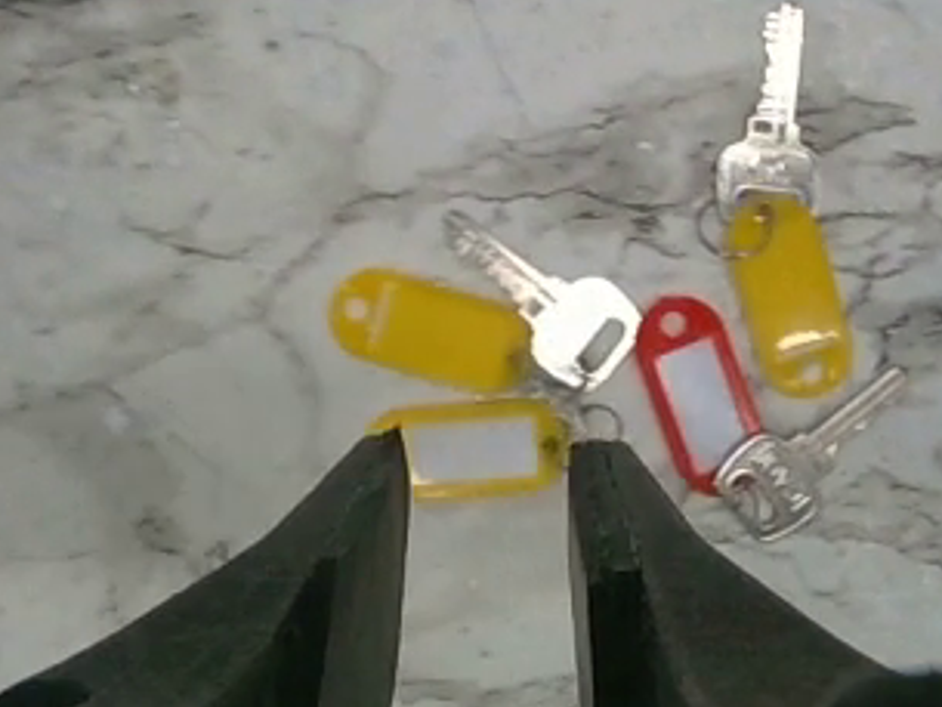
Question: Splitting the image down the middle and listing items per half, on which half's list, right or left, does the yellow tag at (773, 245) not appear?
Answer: Left

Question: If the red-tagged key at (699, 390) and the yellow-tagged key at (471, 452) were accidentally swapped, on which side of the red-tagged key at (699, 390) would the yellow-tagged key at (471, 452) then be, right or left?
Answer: Right

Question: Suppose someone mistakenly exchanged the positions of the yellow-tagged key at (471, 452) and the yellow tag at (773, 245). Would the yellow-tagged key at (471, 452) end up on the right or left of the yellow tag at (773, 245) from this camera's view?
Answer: Right

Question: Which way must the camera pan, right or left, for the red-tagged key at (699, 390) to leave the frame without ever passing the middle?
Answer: Left

